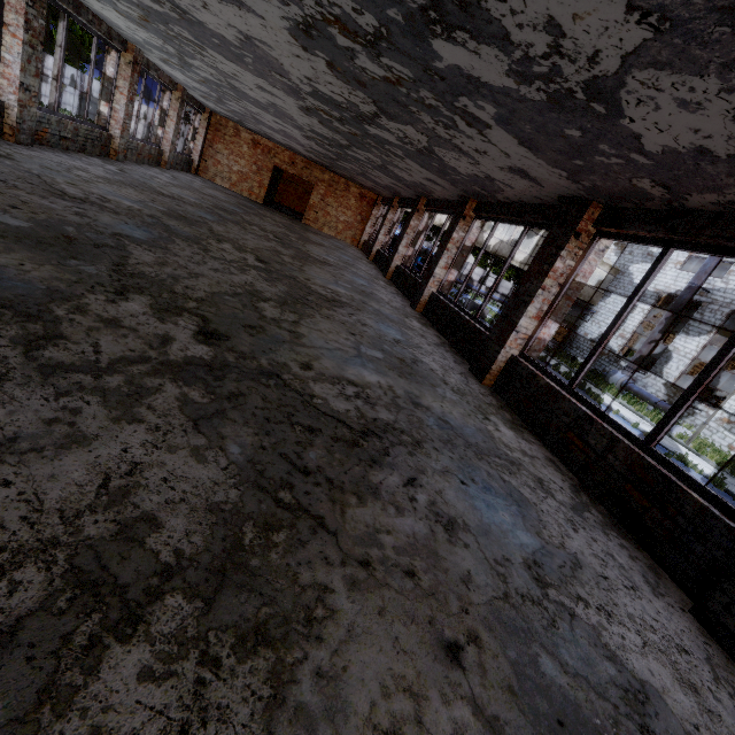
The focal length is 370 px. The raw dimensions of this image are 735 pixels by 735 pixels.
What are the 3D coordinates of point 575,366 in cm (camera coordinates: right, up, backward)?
(1450, 4, -2556)

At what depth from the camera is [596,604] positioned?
253 centimetres

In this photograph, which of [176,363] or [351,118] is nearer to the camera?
[176,363]

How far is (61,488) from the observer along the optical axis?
5.49 ft

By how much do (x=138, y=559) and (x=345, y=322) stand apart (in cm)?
498

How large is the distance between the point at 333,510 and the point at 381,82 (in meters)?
5.20

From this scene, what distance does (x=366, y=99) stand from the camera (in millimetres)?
5680

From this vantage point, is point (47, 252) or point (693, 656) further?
point (47, 252)

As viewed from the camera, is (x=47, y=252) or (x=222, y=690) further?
(x=47, y=252)

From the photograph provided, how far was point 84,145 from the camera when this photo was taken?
10.2 meters

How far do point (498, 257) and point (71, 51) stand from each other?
42.0m

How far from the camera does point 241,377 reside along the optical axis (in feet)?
10.5

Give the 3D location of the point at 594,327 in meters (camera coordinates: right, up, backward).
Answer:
(17.74, 3.10, -28.75)

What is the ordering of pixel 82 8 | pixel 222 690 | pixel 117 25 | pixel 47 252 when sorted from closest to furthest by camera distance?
1. pixel 222 690
2. pixel 47 252
3. pixel 82 8
4. pixel 117 25

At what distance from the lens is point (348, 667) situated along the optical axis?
1.52 metres

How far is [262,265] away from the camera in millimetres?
7340

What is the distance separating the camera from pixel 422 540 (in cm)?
236

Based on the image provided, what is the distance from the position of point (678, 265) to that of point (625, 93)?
28755 millimetres

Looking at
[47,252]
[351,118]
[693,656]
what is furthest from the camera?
[351,118]

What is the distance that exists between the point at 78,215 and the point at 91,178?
3.56 meters

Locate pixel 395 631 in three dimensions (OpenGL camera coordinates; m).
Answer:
(0.13, -1.25, -1.75)

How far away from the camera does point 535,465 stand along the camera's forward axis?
4.23 metres

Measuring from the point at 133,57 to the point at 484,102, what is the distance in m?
12.2
